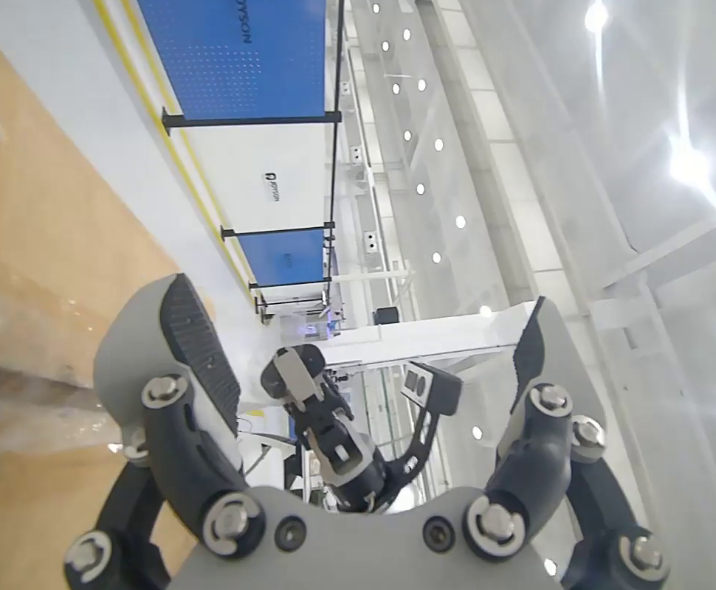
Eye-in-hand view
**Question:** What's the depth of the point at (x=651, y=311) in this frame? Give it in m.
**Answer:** ~4.256 m

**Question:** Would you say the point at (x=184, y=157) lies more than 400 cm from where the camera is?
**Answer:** No

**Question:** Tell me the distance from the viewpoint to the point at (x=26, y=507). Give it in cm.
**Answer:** ~12.3 cm

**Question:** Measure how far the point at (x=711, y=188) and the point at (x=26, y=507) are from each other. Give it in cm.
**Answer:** ~508.1 cm

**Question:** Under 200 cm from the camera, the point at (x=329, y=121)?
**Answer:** No

